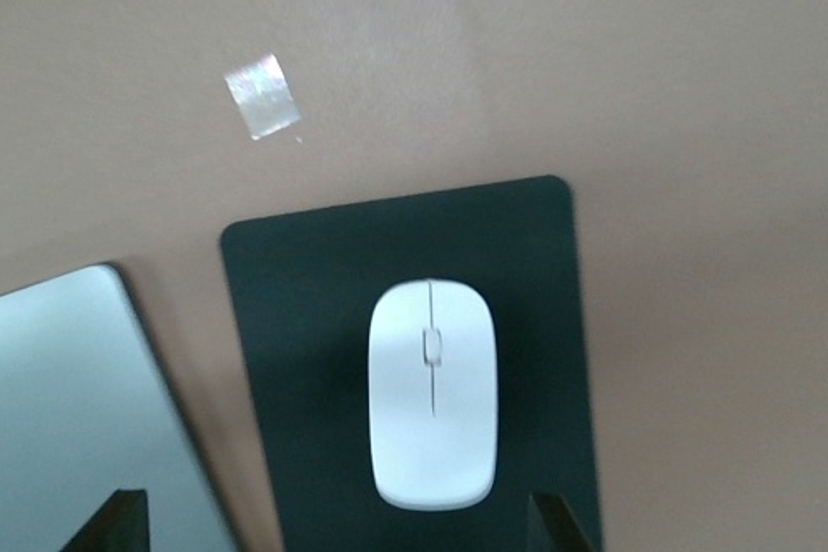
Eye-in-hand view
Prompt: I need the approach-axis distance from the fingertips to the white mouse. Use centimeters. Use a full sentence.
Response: Depth-wise, along the approach, the white mouse lies in front of the fingers by 13.6 centimeters.

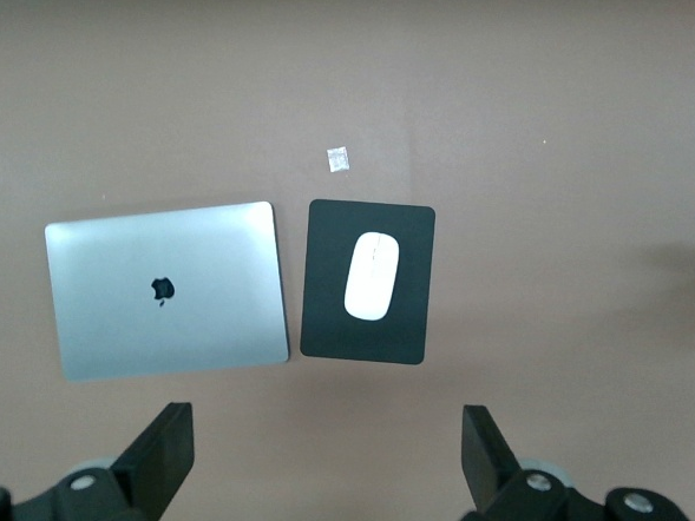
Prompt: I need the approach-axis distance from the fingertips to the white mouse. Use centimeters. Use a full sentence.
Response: Depth-wise, along the approach, the white mouse lies in front of the fingers by 42.9 centimeters.

